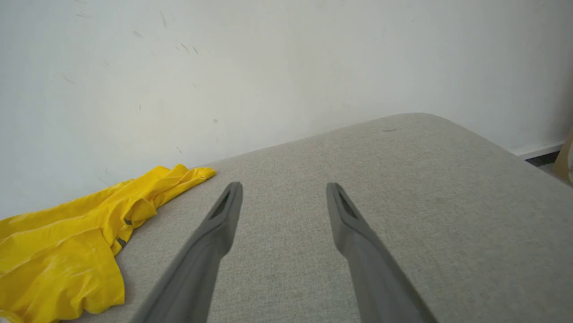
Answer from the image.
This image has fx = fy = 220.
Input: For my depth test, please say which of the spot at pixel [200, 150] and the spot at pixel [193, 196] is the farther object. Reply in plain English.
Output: Ranking the spot at pixel [200, 150] and the spot at pixel [193, 196] by depth, the farther comes out as the spot at pixel [200, 150].
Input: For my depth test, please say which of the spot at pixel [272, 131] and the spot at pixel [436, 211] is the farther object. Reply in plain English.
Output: Ranking the spot at pixel [272, 131] and the spot at pixel [436, 211] by depth, the farther comes out as the spot at pixel [272, 131].
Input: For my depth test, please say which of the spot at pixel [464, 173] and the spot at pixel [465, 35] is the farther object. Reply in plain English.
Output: Ranking the spot at pixel [464, 173] and the spot at pixel [465, 35] by depth, the farther comes out as the spot at pixel [465, 35].
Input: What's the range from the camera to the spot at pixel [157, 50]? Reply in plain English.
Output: The depth at the spot at pixel [157, 50] is 44.7 centimetres.
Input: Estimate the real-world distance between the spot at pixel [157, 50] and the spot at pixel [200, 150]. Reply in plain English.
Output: The vector from the spot at pixel [157, 50] to the spot at pixel [200, 150] has a length of 24.4 centimetres.
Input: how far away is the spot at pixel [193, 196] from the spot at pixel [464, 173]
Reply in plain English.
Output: The estimated distance from the spot at pixel [193, 196] to the spot at pixel [464, 173] is 35.4 centimetres.
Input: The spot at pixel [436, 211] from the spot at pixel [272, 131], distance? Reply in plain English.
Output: The Euclidean distance from the spot at pixel [436, 211] to the spot at pixel [272, 131] measures 40.8 centimetres.
